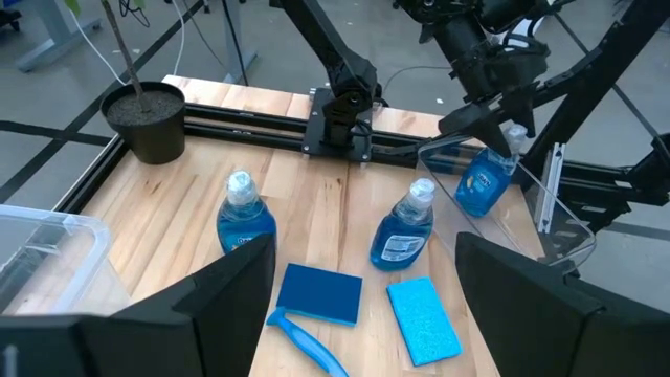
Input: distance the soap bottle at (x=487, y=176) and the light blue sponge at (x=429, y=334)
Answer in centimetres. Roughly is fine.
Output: 25 centimeters
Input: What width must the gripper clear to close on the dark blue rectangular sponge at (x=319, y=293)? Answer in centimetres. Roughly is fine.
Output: 6 centimeters
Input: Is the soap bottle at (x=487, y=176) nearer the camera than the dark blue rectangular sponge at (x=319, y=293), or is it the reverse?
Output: The dark blue rectangular sponge
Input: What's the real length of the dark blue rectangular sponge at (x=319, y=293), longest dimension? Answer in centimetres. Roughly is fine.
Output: 10 centimeters
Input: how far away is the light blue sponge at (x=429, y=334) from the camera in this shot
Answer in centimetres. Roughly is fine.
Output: 42 centimeters
